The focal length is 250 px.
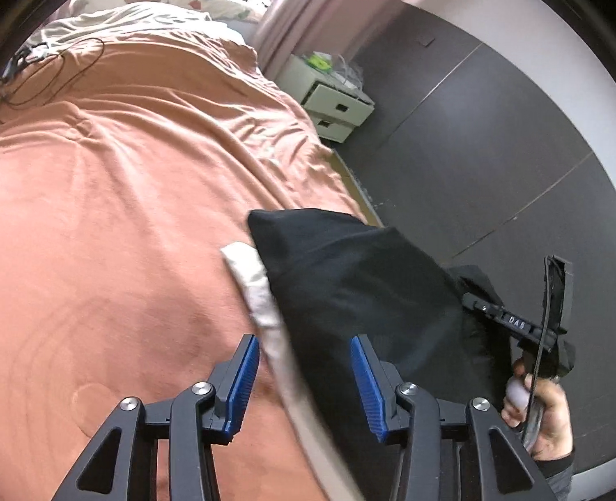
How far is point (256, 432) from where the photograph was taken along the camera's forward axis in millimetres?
178

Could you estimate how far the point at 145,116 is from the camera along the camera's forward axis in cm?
30.9

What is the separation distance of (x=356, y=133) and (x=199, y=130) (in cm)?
120.3

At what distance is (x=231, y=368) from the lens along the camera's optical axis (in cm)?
7.9

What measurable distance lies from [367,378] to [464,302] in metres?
0.226

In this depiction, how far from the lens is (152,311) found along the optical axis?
0.191 m

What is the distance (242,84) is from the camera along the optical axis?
0.462m

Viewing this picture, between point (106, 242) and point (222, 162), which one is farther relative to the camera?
point (222, 162)

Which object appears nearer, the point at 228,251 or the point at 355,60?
the point at 228,251

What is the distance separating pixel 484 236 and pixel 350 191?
0.710 m

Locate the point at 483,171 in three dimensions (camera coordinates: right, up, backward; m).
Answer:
(0.743, 0.353, -0.846)

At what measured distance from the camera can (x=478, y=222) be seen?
2.949ft

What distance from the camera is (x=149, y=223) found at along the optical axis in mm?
234

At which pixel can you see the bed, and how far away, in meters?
[96, 236], 0.196 meters

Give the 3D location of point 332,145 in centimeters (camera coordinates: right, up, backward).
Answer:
(15.2, 64.1, -144.8)

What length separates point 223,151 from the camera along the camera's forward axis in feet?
1.103

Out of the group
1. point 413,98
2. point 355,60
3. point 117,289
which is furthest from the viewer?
point 355,60

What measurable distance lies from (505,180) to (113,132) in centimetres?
121.5
